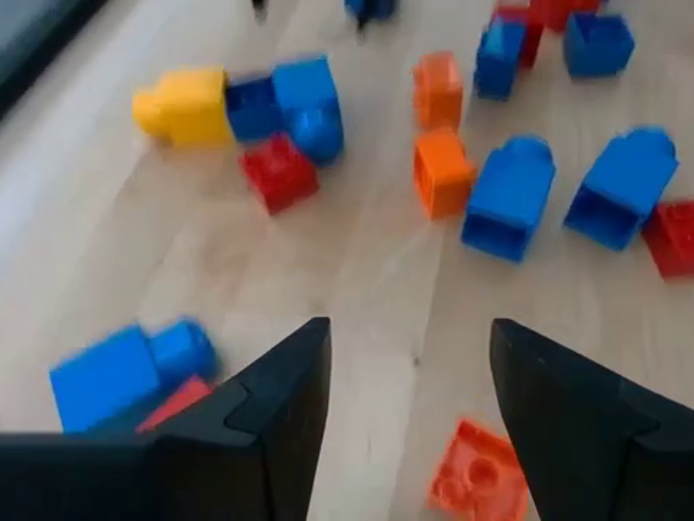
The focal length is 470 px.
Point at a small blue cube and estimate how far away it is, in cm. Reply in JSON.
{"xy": [599, 44], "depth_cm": 27.3}
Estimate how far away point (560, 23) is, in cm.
30.9
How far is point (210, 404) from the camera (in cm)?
6.7
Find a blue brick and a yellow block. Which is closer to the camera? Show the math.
Blue brick: at (509, 196), depth ≈ 21.0 cm
Yellow block: at (178, 109), depth ≈ 26.1 cm
Compare the depths: 21.0 < 26.1
Answer: blue brick
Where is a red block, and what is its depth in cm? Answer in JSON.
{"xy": [691, 232], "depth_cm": 20.6}
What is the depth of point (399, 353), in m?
0.208
